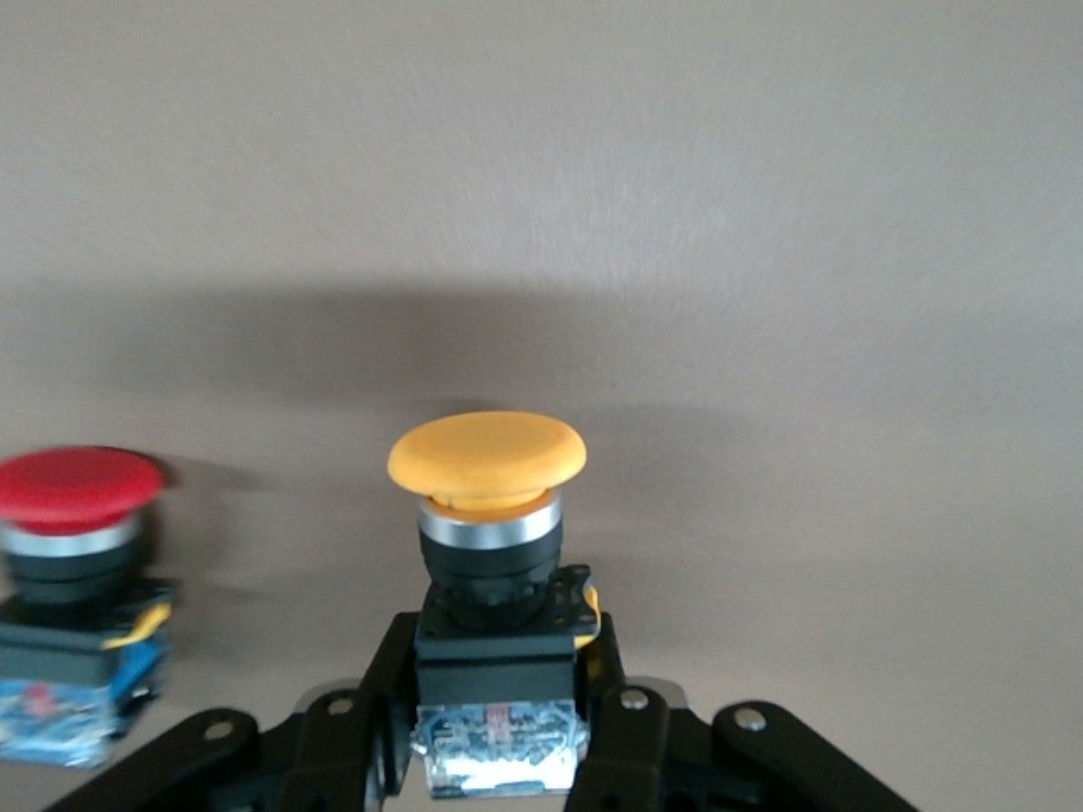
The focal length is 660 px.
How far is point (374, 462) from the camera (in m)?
0.18
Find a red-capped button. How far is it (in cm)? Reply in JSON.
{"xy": [80, 489], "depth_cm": 16.4}
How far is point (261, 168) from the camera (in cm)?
16.8
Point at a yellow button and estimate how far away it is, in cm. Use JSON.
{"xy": [476, 460], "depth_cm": 12.8}
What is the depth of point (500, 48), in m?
0.16
